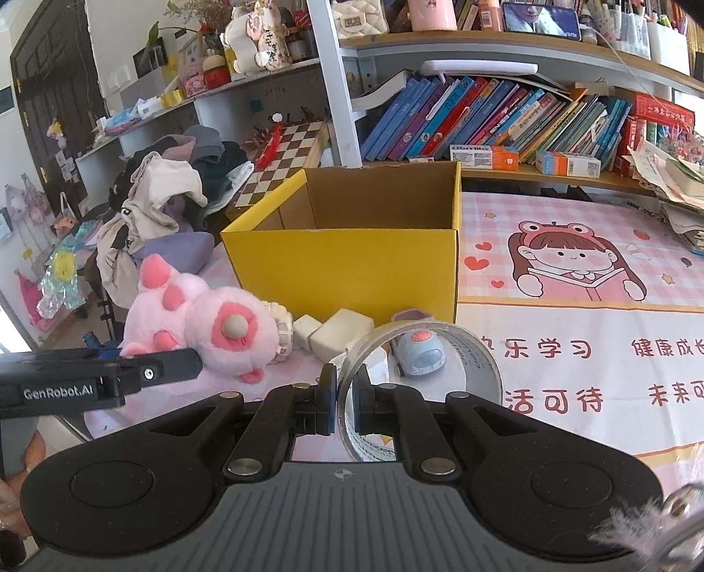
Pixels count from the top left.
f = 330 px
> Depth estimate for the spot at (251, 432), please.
0.07 metres
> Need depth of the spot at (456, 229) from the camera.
0.25 metres
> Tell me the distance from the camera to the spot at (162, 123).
1.00 metres
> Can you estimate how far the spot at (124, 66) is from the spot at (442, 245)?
1.48 metres
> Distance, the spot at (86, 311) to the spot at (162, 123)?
1.74 metres
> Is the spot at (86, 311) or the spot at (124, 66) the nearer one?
The spot at (124, 66)
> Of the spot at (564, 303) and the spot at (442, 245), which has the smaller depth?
The spot at (442, 245)
